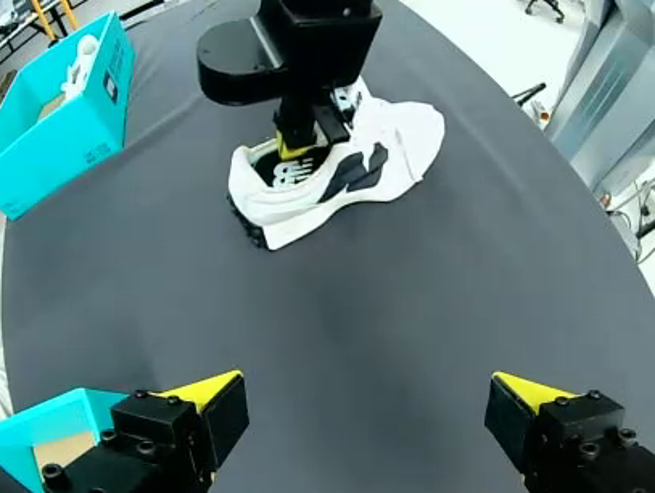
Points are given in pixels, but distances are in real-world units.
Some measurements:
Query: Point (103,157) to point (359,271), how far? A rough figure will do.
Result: 47 centimeters or so.
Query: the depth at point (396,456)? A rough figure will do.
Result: I'd estimate 29 centimeters.
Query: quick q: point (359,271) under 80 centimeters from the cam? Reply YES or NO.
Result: YES
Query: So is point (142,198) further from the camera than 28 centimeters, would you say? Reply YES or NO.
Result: YES
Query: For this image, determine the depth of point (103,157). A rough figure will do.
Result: It's about 47 centimeters away.
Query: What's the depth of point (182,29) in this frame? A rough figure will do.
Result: Estimated at 65 centimeters.
